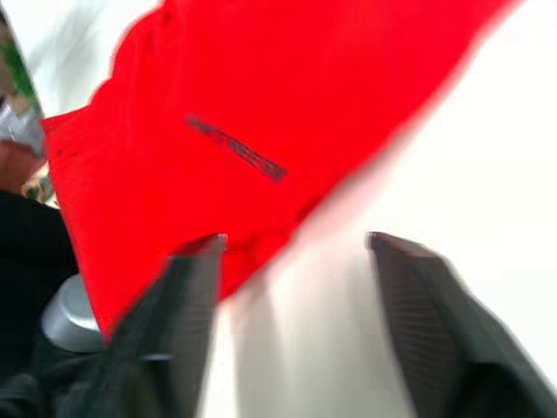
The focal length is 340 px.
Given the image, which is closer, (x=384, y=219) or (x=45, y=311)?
(x=384, y=219)

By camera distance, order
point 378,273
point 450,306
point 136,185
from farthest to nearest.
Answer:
1. point 136,185
2. point 378,273
3. point 450,306

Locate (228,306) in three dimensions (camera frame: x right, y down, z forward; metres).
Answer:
(-0.021, 0.040, 0.140)

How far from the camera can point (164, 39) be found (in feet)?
0.69

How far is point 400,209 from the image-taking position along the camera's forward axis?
0.12 meters

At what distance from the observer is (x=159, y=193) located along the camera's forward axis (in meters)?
0.16

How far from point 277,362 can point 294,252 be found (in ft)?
0.13

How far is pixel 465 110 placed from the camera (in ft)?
0.38

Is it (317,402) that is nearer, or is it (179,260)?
(179,260)

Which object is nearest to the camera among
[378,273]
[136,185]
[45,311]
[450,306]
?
[450,306]

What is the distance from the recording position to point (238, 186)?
0.14 m

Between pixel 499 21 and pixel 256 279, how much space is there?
128 mm

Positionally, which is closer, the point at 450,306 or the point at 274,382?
the point at 450,306

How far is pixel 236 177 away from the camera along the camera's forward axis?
0.14 m

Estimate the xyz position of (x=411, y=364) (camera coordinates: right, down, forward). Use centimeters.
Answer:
(2.8, 3.4, 7.4)

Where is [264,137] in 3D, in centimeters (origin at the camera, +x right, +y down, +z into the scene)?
(-0.6, -2.9, 14.4)

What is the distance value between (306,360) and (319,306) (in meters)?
0.02

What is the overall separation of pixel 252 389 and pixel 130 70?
19.8cm

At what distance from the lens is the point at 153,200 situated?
16.0 cm

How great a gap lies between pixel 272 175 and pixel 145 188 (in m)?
0.07

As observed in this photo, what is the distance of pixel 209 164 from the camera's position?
0.506ft

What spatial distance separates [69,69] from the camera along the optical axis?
314 mm
